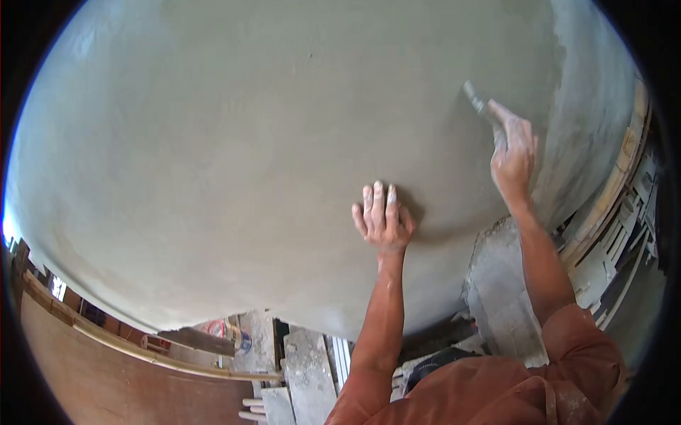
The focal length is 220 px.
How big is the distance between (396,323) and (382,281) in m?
0.090

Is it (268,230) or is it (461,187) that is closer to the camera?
(268,230)

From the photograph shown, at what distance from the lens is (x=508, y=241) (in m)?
0.529

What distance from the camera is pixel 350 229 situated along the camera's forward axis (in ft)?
1.351

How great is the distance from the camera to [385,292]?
401 millimetres

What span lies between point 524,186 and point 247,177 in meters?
0.417

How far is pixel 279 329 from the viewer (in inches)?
65.16

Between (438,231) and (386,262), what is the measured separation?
18.8 centimetres

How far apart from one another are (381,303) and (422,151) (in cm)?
29.1

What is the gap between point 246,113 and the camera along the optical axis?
229 millimetres

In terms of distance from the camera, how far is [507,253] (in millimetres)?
527

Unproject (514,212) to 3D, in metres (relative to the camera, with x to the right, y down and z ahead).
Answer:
(0.281, -0.012, 0.266)

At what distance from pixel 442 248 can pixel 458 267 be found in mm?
234

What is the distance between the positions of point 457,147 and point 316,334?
1.620 meters

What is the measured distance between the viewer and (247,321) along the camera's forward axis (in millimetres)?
1806

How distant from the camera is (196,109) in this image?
8.16 inches

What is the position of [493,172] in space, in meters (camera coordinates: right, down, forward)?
(0.241, -0.072, 0.271)

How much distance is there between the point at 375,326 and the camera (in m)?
0.366

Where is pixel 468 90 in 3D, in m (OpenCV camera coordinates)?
(0.187, -0.186, 0.233)
